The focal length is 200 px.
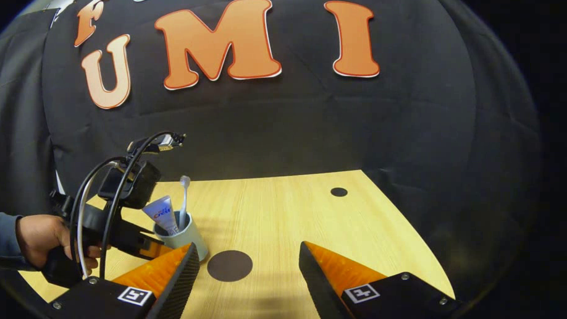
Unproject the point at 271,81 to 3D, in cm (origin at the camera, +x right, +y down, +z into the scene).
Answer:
(-2.6, -25.9, 53.9)

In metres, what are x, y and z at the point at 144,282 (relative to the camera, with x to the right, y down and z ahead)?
(-0.072, 0.079, 0.068)

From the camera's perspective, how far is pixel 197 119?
1.952ft

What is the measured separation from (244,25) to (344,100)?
388 mm

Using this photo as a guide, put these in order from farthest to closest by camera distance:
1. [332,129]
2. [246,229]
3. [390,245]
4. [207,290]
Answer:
[332,129], [246,229], [390,245], [207,290]

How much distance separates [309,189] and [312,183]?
0.038 m

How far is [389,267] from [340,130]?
0.474 metres

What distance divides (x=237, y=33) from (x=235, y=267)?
26.68 inches

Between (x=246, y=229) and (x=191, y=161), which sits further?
(x=191, y=161)

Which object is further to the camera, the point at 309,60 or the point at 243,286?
the point at 309,60

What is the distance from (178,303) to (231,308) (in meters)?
0.273

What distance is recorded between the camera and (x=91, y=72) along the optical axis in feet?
1.444

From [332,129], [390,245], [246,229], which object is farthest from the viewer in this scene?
[332,129]

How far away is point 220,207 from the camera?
56.2 centimetres

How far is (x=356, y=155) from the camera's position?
0.674 m

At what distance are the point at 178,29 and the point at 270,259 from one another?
2.488 ft

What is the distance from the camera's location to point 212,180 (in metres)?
0.724

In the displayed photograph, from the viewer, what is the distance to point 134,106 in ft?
1.803

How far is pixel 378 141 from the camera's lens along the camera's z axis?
25.12 inches

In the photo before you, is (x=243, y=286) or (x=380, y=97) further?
(x=380, y=97)

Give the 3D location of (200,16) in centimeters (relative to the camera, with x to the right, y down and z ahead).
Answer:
(-21.6, -49.6, 40.6)

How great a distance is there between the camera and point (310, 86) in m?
0.546

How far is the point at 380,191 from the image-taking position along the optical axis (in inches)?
22.46
